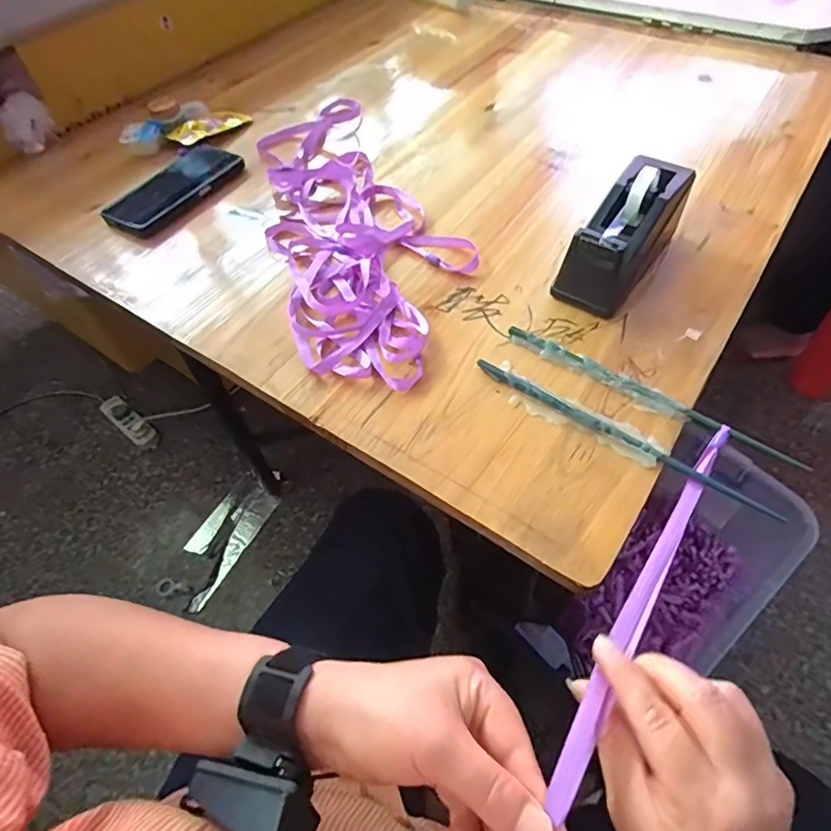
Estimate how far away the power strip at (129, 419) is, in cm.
130.0
